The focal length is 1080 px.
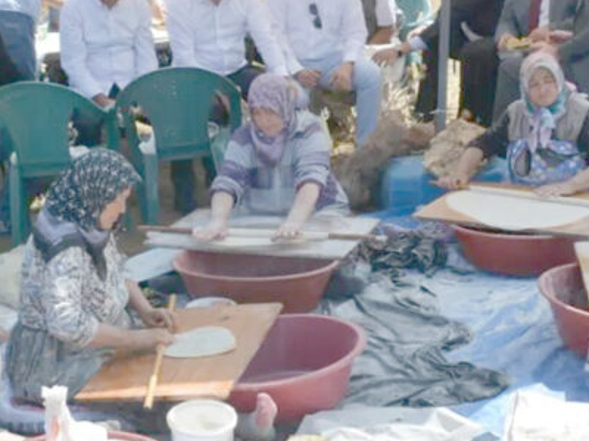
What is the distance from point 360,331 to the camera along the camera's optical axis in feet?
12.3

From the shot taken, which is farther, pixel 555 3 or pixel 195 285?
pixel 555 3

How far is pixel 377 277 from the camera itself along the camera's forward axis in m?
4.84

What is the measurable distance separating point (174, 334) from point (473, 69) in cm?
389

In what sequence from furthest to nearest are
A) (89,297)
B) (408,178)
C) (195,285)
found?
(408,178)
(195,285)
(89,297)

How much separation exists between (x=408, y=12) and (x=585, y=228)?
4.77m

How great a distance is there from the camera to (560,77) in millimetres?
4951

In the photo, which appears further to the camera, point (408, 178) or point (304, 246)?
point (408, 178)

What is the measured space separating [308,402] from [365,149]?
98.6 inches

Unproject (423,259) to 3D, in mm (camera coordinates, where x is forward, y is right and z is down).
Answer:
(4984, 600, 182)

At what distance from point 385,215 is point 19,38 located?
2.39 m

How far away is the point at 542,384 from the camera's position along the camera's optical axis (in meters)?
3.81

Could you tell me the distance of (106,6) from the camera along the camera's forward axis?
19.6ft

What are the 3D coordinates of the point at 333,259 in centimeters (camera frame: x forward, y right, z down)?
(442, 16, 16)

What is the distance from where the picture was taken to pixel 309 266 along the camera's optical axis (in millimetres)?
4557

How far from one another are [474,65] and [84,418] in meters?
4.19

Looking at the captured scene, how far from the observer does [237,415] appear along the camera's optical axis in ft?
11.4

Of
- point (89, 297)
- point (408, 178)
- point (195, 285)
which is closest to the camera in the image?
point (89, 297)

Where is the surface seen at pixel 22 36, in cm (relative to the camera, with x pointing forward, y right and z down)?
(633, -158, -108)

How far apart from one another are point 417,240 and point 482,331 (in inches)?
35.4

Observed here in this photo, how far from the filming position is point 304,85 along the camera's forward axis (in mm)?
6225

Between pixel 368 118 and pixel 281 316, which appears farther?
pixel 368 118

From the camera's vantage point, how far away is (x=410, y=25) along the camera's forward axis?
8503 millimetres
